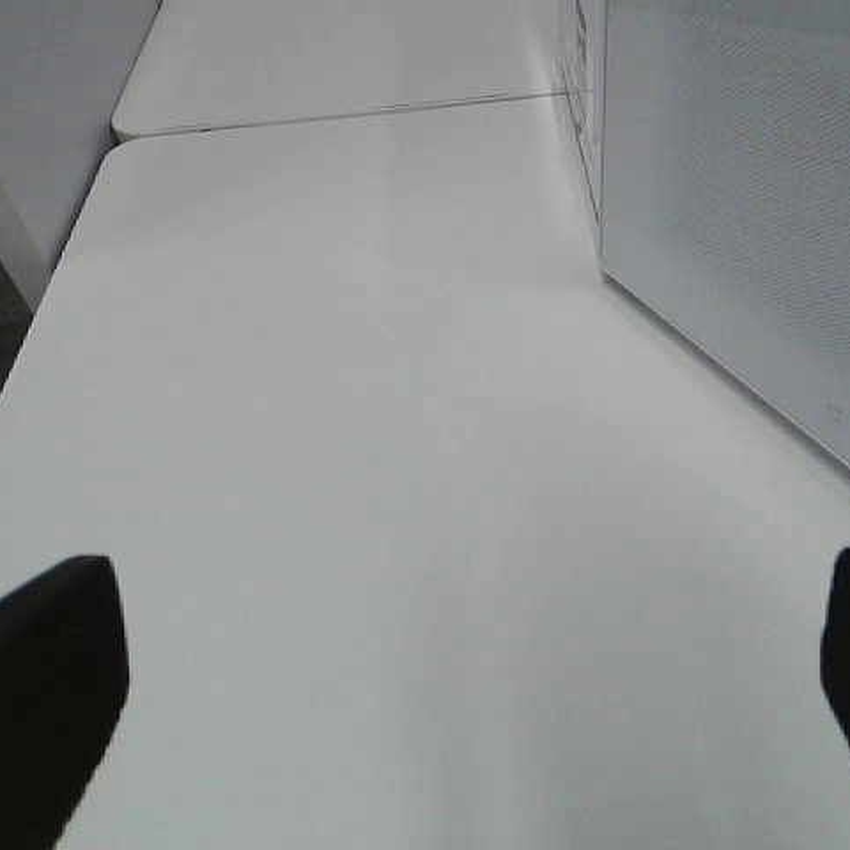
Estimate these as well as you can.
Fingertips: closer than 100 mm to the microwave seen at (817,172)? (yes/no)
no
